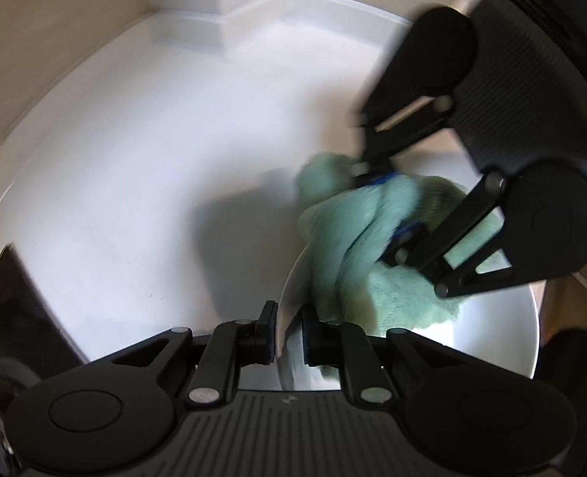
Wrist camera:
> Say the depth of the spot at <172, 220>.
23.4 cm
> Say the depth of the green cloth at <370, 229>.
14.1 cm
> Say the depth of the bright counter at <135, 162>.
26.0 cm
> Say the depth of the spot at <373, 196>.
13.7 cm
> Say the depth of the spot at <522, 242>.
8.6 cm
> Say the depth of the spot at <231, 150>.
26.5 cm
